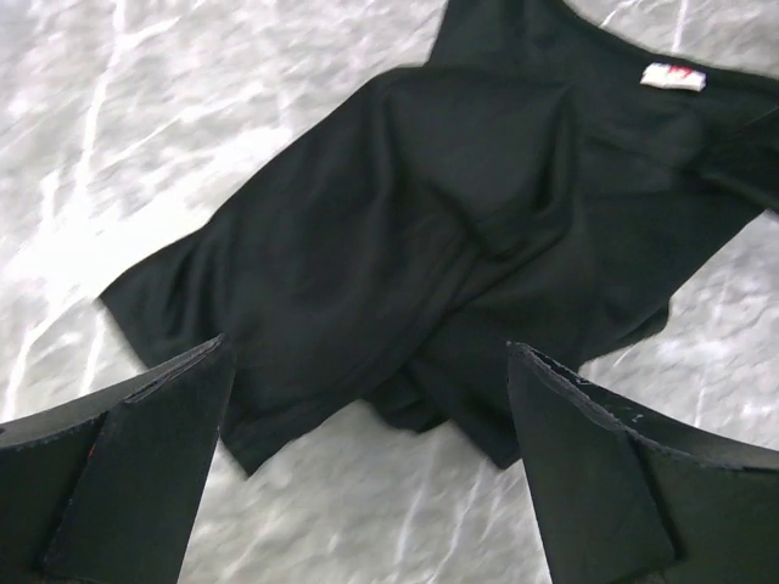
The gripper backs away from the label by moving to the left.
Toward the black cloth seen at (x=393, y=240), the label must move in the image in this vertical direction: down.
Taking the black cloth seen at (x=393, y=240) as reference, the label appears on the right side in the photo.
